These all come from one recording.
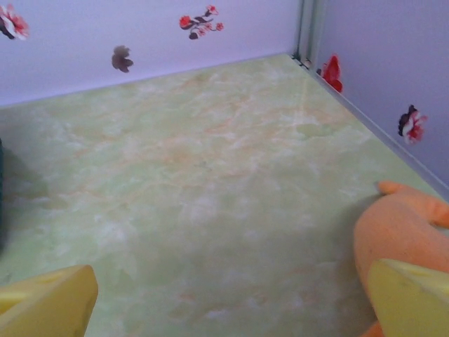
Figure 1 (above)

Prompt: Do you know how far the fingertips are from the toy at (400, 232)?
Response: 0.117 m

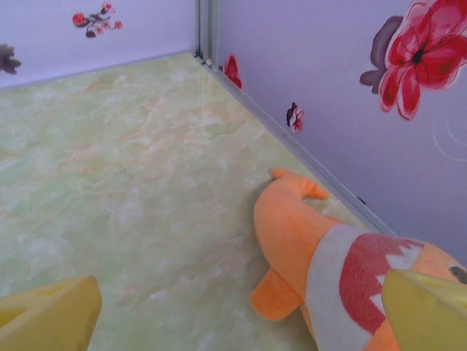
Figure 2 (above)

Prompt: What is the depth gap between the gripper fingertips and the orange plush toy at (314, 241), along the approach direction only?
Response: 0.089 m

